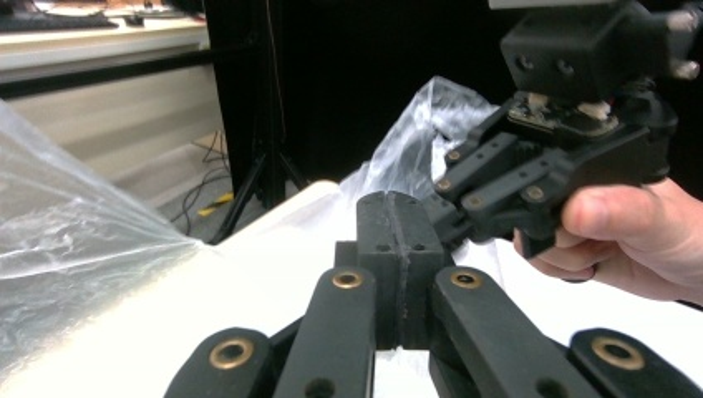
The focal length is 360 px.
Q1. Out of the spot at (669, 274) and the spot at (405, 276), which one is the farther away? Format: JSON
A1. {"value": "spot at (669, 274)"}

Q2. how far the spot at (617, 126) from the spot at (589, 289)
Answer in cm. Format: JSON
A2. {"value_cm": 38.8}

Q3. Need to know the nearer one: the spot at (290, 221) or the spot at (322, 349). Format: JSON
A3. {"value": "spot at (322, 349)"}

